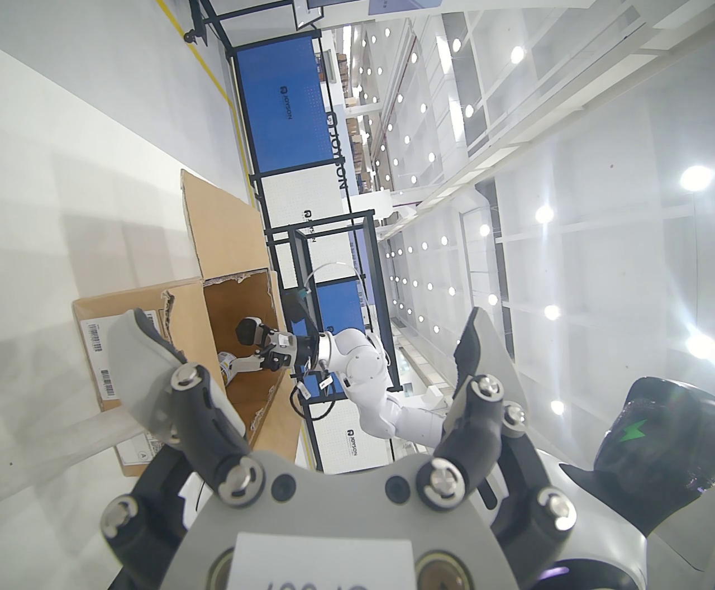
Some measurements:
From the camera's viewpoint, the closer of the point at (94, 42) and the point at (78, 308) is the point at (78, 308).
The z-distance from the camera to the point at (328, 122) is 3.2m.
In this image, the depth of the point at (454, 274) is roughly 6.1m.
